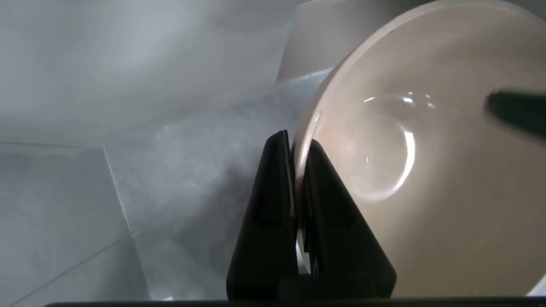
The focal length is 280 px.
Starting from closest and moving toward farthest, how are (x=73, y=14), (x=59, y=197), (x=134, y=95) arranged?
(x=73, y=14) < (x=134, y=95) < (x=59, y=197)

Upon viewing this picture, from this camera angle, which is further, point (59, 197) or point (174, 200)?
point (174, 200)

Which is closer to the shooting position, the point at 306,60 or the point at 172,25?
the point at 172,25

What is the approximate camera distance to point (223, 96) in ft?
1.73

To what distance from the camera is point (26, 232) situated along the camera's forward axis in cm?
41.4

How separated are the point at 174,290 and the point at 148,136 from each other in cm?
40.4

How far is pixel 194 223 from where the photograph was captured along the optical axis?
713 millimetres

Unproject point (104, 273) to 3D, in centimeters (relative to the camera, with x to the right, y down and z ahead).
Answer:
(-33.9, 23.7, 55.5)

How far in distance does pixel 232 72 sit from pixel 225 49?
8.6 centimetres

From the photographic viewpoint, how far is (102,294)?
535 mm

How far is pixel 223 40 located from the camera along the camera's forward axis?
11.51 inches

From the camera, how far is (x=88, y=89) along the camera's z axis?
30.2 centimetres

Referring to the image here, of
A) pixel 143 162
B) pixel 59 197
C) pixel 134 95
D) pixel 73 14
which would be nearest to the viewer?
pixel 73 14

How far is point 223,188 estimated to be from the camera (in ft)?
2.35

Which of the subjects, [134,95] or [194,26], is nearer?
[194,26]

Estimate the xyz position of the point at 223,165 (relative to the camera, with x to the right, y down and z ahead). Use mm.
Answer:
(-127, 23, 716)

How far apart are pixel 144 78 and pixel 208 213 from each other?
0.46 metres

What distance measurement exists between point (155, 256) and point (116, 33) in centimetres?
62.9

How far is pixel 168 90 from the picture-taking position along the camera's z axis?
392 millimetres

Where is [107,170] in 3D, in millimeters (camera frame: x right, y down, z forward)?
(-404, 35, 674)

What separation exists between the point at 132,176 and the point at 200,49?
20.14 inches

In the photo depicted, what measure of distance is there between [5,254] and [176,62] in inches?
14.07

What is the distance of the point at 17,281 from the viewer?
381 mm
